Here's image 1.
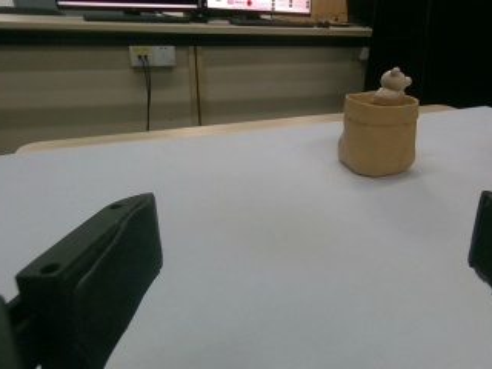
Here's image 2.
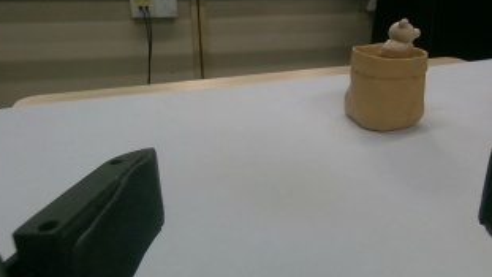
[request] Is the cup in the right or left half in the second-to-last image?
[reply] right
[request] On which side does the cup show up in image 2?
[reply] right
